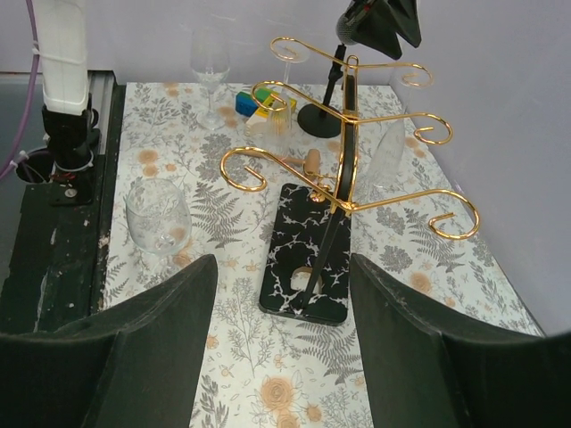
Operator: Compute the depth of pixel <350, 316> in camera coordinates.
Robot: About 56.3 cm
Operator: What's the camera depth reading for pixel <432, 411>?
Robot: About 6.9 cm
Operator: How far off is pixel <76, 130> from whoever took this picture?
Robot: About 57.3 cm
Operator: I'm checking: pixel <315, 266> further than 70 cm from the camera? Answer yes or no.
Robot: No
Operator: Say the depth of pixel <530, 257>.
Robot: About 63.0 cm
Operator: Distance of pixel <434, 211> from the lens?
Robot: About 72.9 cm
